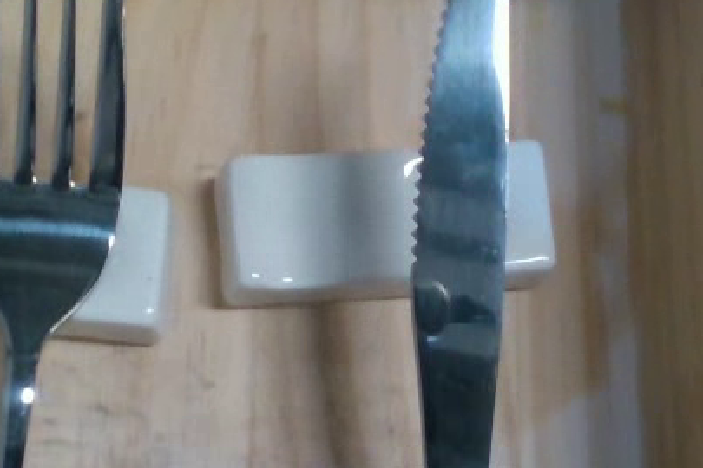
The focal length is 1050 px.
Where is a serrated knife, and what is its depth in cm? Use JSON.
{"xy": [460, 243], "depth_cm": 17.3}
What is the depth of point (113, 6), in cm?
22.1
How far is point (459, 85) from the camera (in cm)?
16.8
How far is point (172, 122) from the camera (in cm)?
24.7
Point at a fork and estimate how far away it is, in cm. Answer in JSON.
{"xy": [32, 243], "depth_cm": 21.6}
